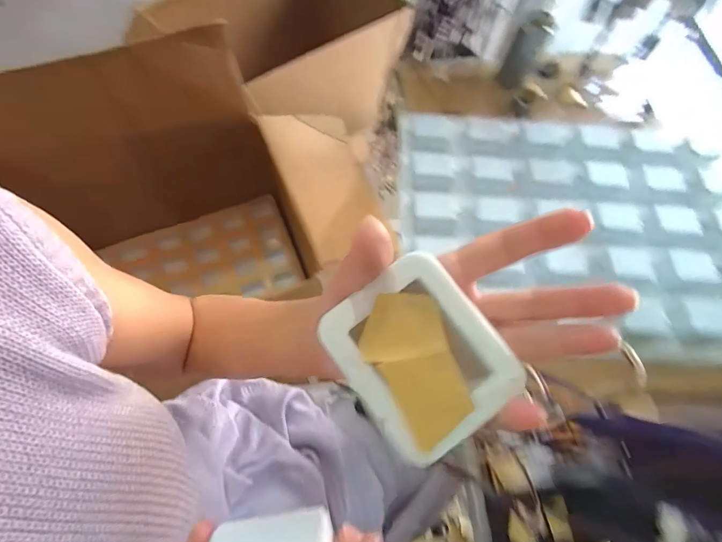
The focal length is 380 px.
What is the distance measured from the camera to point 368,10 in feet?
3.289

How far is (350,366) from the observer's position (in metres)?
0.175

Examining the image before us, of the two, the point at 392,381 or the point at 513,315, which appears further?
the point at 513,315

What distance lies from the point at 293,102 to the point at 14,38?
1.436 metres

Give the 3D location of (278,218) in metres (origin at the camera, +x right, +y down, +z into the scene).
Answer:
(-0.218, -0.138, 0.990)

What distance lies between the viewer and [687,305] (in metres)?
0.477

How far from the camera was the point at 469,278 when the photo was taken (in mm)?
206

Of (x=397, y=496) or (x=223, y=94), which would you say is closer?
(x=397, y=496)

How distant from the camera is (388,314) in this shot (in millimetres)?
174

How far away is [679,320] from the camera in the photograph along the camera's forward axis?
0.472m

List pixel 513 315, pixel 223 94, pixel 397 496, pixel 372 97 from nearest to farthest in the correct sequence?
pixel 513 315 < pixel 397 496 < pixel 223 94 < pixel 372 97

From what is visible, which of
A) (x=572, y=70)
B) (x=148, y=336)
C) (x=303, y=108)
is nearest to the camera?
(x=148, y=336)

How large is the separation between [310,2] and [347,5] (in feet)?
0.328

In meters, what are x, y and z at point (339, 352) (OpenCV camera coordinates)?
(-0.010, 0.038, 0.176)

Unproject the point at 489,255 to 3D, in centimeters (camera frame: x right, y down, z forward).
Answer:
(6.8, -0.8, 20.0)

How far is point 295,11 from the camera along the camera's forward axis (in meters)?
1.038

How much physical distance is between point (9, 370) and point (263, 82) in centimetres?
77.7

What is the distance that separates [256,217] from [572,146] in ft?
2.390

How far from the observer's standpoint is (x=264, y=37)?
106.8 cm

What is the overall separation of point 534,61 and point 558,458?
0.570 m

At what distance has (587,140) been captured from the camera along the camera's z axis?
55.6cm

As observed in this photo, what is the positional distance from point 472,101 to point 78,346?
62.7 centimetres

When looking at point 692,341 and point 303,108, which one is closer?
point 692,341
